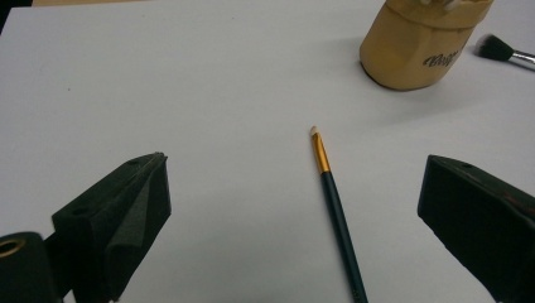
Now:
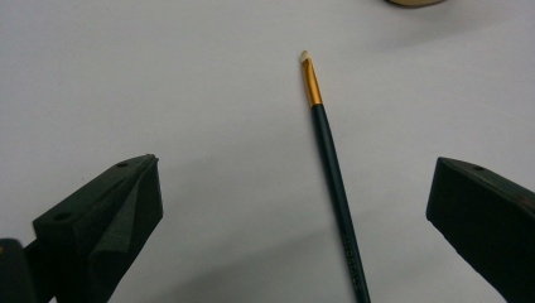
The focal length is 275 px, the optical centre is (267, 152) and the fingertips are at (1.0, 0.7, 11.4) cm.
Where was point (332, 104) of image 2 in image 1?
[339, 172]
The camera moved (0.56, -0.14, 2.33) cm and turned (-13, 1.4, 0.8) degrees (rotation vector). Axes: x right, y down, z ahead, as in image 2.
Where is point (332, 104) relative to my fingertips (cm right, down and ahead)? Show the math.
Match in image 1: (339, 172)
Lens distortion: small
With the camera's turn undone = (339, 172) rotated by (13, -1.4, -0.8) degrees = (332, 108)
Disparity in y = 108 - 104 = 4 px, too small to triangulate
Depth by eye ≈ 16.2 cm
Right of the camera = (x - centre x) × depth / focal length = (332 - 267) × 16.2 / 275 = 3.8 cm
Down from the camera = (y - centre y) × depth / focal length = (104 - 152) × 16.2 / 275 = -2.8 cm
From the fingertips = (right, down, depth) - fingertips = (3.8, -2.8, 16.2) - (1.0, 0.7, 11.4) = (2.8, -3.5, 4.8) cm
If I closed now, would that point be between the fingertips? no
